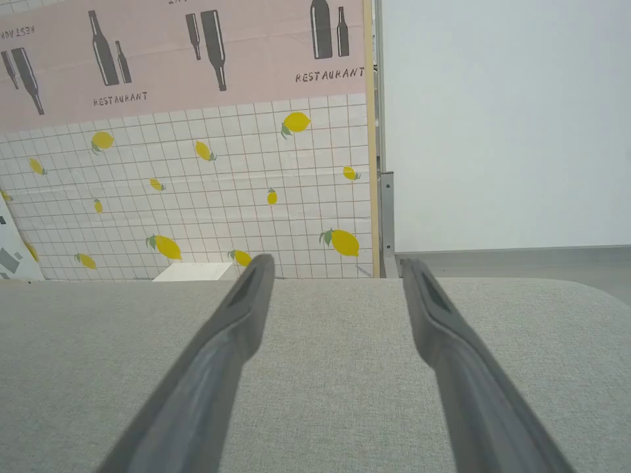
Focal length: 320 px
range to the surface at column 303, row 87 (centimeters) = 83.0
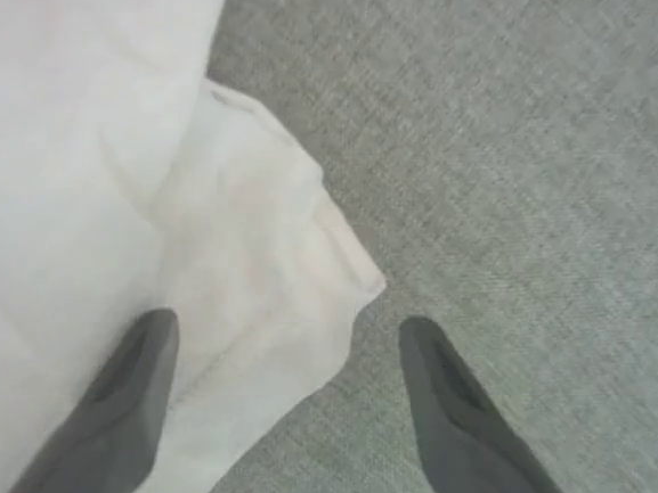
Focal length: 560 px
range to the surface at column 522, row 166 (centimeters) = 11.9
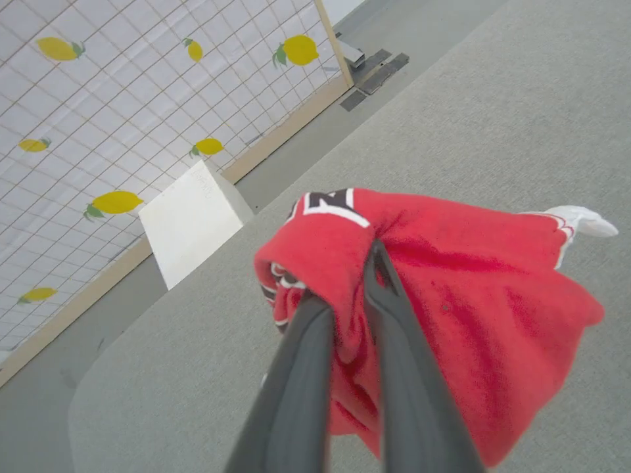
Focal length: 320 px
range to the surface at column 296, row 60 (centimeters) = 80.6
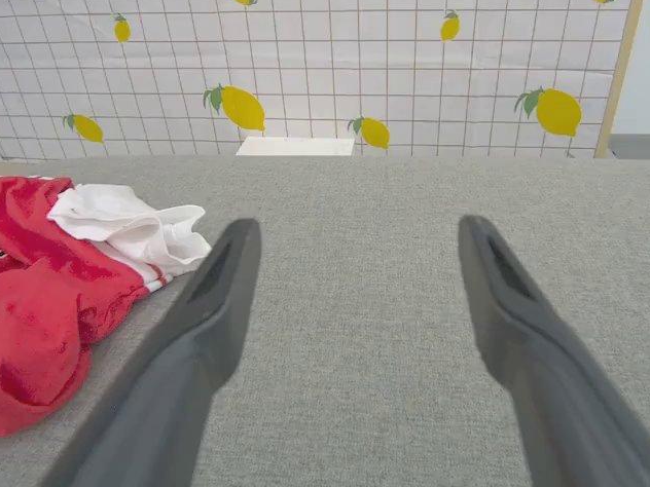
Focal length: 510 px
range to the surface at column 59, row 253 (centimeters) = 30.5
